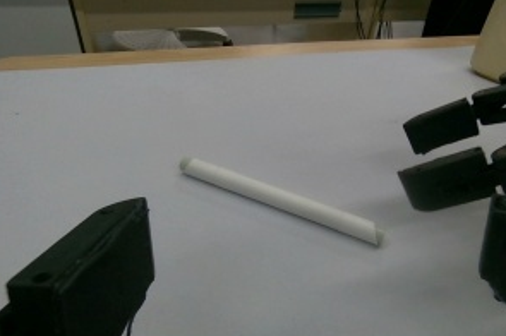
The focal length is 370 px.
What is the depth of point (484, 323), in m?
0.194
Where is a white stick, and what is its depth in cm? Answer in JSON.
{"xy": [211, 174], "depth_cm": 25.6}
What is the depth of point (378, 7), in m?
1.605
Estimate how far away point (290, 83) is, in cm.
40.2
